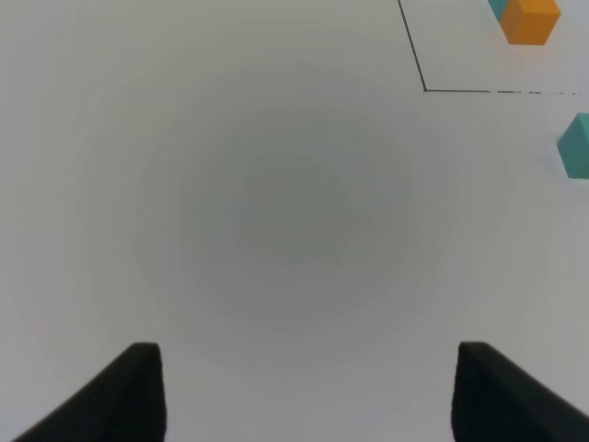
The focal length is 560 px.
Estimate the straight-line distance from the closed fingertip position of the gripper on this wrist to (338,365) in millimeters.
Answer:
197

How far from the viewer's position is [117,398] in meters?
0.094

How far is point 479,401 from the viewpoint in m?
0.108

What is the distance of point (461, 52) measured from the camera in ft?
1.613

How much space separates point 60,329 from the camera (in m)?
0.313

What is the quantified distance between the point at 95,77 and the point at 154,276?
18.9 cm

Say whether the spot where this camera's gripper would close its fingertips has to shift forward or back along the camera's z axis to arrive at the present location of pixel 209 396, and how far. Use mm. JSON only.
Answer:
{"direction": "forward", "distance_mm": 174}

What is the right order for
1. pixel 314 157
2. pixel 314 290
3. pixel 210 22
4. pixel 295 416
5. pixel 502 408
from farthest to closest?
pixel 210 22
pixel 314 157
pixel 314 290
pixel 295 416
pixel 502 408

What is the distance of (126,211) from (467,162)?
0.245m

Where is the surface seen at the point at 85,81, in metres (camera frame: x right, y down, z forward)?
(-0.165, -0.110, 0.433)

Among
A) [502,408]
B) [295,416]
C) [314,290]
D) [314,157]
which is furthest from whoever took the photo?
[314,157]

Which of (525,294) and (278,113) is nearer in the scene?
(525,294)

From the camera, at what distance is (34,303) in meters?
0.321

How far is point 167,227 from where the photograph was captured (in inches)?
14.16

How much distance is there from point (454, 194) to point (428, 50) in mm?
161

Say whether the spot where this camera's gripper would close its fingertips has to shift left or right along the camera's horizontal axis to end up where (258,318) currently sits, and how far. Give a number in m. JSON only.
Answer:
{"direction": "left", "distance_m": 0.028}

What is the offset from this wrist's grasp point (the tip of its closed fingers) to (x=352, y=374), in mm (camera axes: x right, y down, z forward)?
(26, 53, 188)

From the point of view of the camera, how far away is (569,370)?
32.2 cm

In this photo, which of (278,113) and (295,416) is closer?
(295,416)

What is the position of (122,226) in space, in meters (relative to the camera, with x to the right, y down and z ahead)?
(-0.113, 0.002, 0.357)

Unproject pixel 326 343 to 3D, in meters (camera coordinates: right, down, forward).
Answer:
(0.015, 0.068, 0.322)

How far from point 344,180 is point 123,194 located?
15.1cm

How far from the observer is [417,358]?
320 mm

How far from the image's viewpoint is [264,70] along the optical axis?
458 millimetres

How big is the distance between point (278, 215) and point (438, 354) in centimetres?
13.3

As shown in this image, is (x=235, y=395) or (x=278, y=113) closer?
(x=235, y=395)

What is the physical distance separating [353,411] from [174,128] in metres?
0.238
